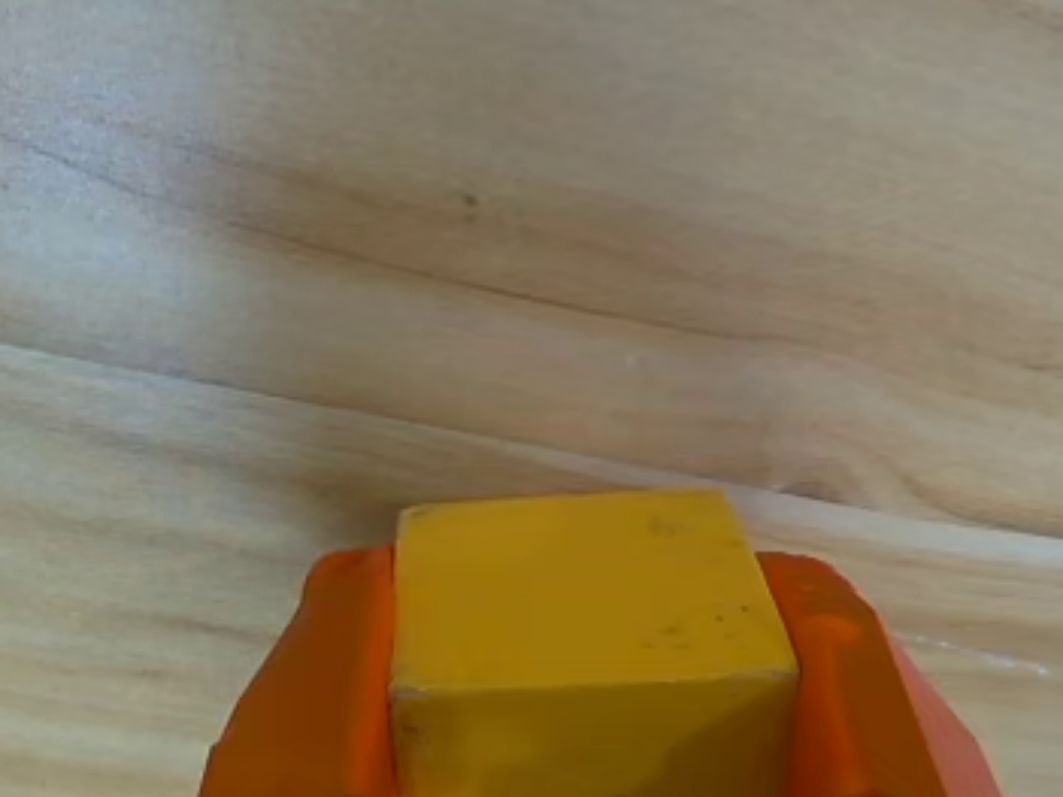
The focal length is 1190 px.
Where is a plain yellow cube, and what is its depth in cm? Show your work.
Position in the image: (595, 683)
Endpoints: (391, 697), (793, 683)
Apparent span = sqrt((793 - 391)^2 + (697 - 683)^2) = 402 px
Physical span: about 3.9 cm
Depth = focal length * physical span / apparent span = 1190 * 3.9 / 402 = 11.5 cm
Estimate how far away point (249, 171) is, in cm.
12.7
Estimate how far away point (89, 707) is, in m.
0.161
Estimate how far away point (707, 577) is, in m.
0.126
